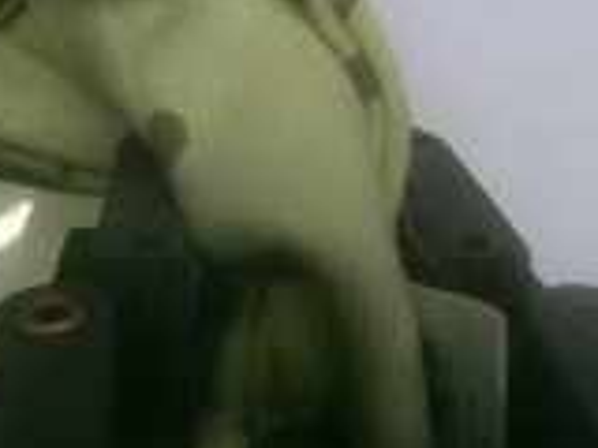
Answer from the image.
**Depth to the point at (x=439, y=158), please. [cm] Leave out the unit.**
10.4

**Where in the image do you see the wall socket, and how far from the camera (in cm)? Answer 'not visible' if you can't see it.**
not visible

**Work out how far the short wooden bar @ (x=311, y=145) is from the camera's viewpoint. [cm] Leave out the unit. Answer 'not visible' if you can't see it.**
not visible

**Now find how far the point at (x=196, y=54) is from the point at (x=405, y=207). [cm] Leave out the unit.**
2.9

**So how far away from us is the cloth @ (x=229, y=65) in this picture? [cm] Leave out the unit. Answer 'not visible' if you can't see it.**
8.5

